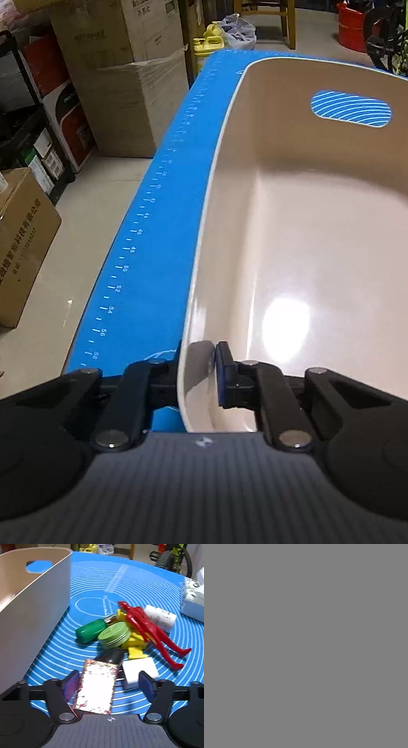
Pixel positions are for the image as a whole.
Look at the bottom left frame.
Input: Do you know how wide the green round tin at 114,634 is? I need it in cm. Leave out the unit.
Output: 5.0
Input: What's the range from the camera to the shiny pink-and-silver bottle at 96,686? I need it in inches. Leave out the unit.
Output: 5.8
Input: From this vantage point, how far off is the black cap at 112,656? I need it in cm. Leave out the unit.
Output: 19.7
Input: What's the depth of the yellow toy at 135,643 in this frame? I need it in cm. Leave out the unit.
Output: 23.7
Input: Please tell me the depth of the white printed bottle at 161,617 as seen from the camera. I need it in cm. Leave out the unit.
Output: 26.2
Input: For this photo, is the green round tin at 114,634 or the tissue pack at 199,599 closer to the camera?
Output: green round tin
